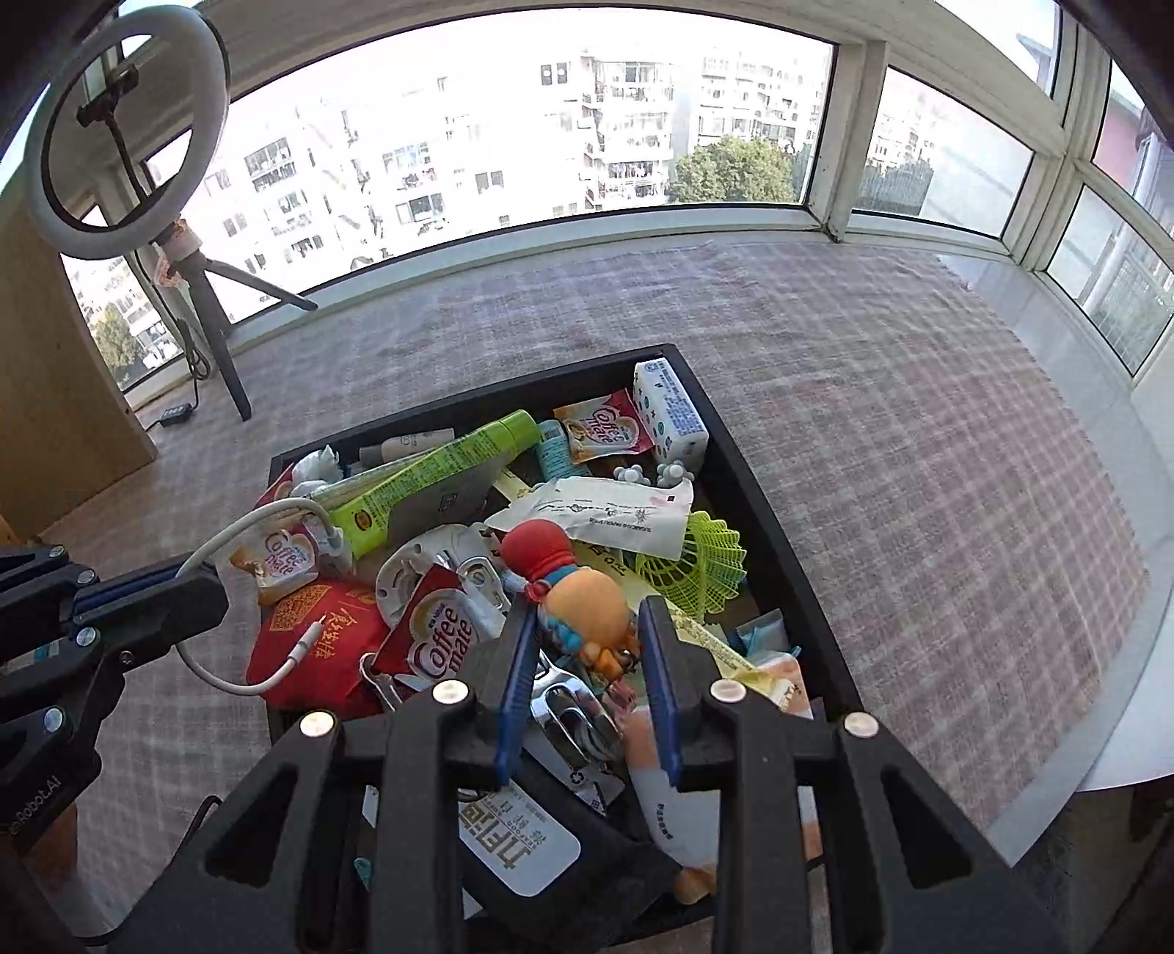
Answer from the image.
Moving a pointer rightward across the image, is the red packet located at x=321, y=651 reached after the tissue pack?

no

To push the red packet located at x=321, y=651 toward the tissue pack, should I put my hand on the right or left side of the red packet located at x=321, y=651, as seen from the camera?

left

If the camera were focused on the red packet located at x=321, y=651, would switching to the tissue pack mean focusing farther away?

yes

Would `dist(the tissue pack) < dist(the red packet located at x=321, y=651)` evaluate to true, with dist measured from the camera?

no

